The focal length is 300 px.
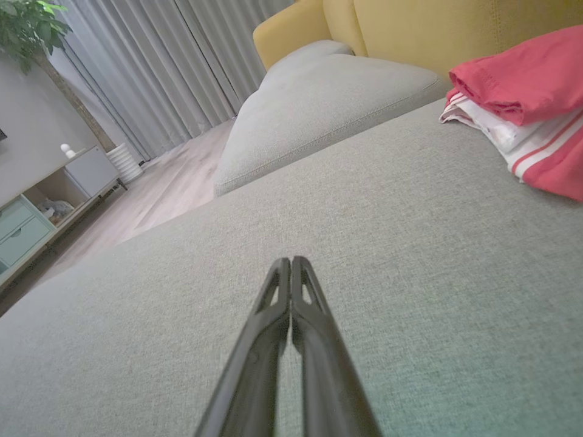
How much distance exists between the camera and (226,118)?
3687mm

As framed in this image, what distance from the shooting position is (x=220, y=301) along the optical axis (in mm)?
230

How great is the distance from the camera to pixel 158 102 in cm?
360.4

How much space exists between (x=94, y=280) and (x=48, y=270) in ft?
6.89

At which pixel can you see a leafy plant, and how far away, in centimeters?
[20, 24], 242.5 centimeters

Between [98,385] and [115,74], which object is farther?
[115,74]

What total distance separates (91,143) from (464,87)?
3727 mm

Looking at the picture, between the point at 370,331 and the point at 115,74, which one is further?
the point at 115,74

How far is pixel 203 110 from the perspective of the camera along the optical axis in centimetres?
363.9

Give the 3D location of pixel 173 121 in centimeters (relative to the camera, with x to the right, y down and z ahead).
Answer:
(-142.9, -117.4, 370.6)

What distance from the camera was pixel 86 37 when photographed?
3.27 meters

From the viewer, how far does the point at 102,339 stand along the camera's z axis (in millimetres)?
261

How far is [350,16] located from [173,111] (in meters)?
2.76

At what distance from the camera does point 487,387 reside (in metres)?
0.12

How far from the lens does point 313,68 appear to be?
3.890 feet

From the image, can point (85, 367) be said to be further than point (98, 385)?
Yes

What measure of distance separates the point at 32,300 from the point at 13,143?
274.6 cm

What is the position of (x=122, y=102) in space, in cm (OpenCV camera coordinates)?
(-199.9, -137.8, 359.9)
